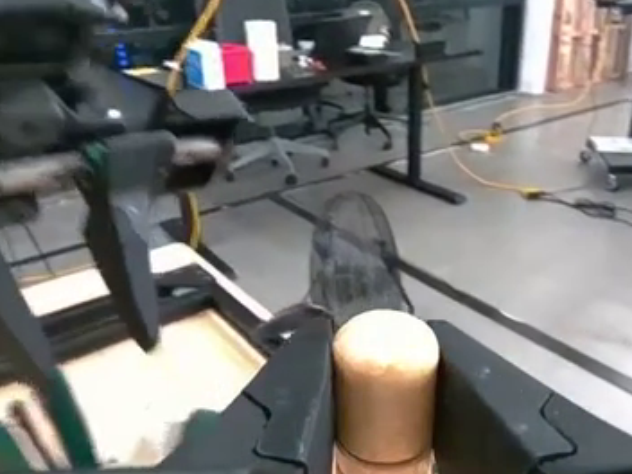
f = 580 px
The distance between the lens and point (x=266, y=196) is 338.6 cm.
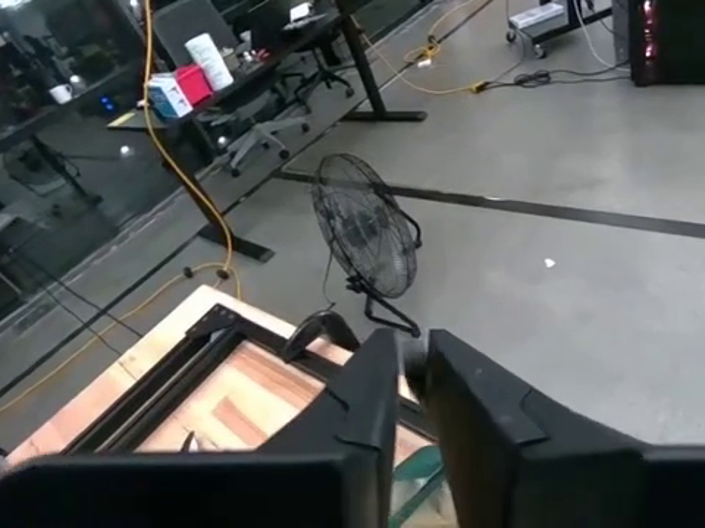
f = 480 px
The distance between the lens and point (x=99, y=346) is 243.7 cm.
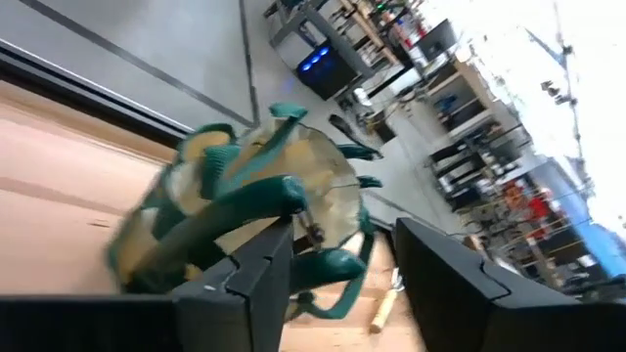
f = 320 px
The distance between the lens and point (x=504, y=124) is 446.0 cm.
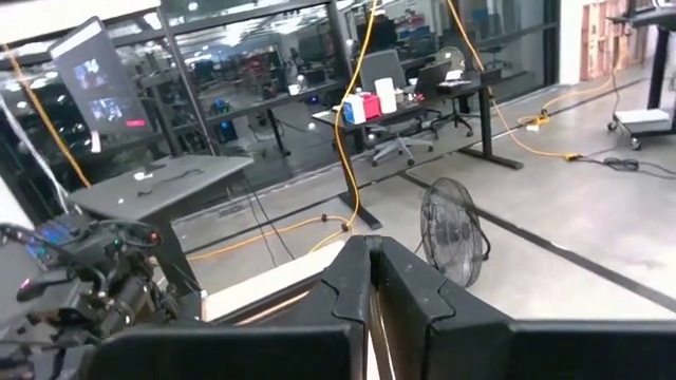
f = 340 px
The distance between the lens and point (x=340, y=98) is 389.0 cm.
